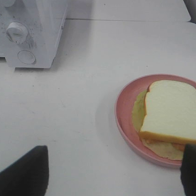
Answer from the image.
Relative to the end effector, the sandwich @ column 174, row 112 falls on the right.
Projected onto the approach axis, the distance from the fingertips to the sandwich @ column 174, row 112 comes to 26cm.
